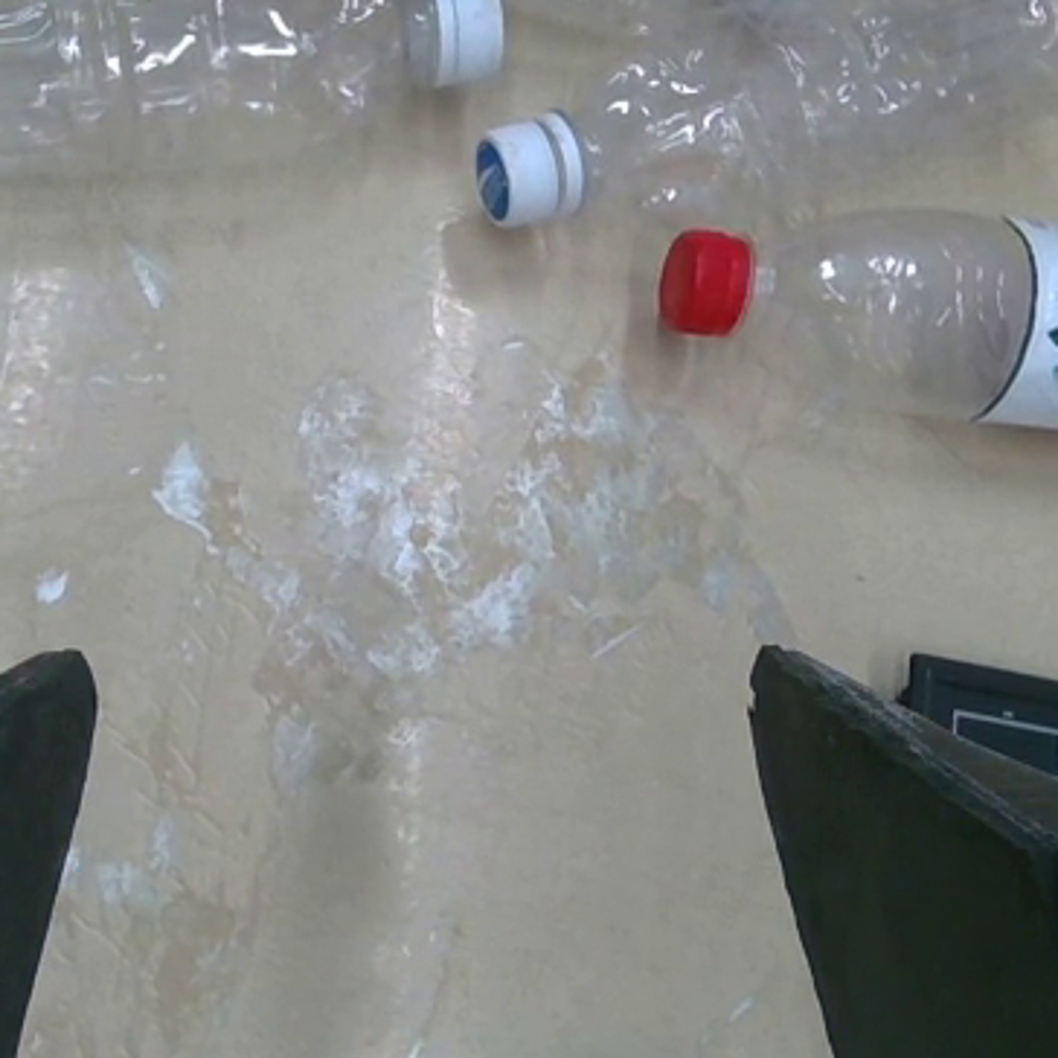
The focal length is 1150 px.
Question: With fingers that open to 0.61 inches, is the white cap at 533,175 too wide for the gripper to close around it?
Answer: Yes.

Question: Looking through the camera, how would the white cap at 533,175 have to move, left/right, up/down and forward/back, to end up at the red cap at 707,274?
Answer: Right by 2.1 inches, down by 1.1 inches and forward by 0.1 inches.

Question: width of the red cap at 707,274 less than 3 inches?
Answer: Yes.

